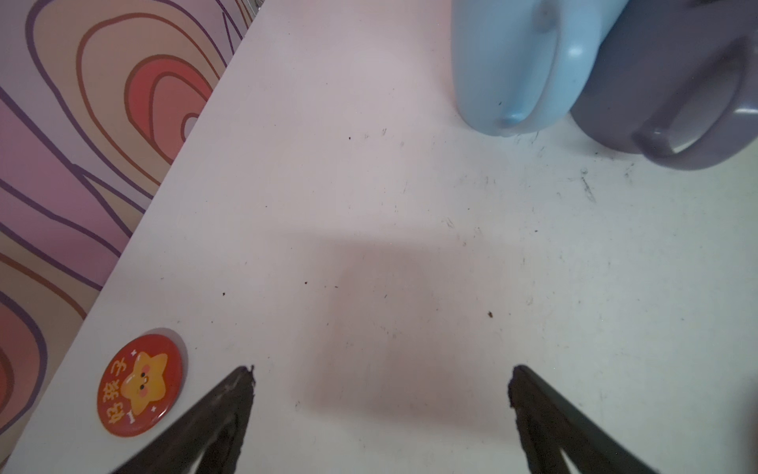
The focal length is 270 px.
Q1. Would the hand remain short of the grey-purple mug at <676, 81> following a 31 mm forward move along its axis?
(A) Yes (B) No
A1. (A)

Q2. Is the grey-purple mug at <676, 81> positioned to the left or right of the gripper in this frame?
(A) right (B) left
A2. (A)

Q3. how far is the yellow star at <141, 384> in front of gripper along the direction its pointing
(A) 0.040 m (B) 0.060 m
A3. (A)

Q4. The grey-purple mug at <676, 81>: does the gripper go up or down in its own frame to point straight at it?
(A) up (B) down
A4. (A)

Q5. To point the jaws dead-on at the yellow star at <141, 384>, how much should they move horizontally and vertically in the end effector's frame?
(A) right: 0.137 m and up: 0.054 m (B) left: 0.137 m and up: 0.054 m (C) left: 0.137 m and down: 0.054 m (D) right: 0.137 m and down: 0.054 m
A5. (C)

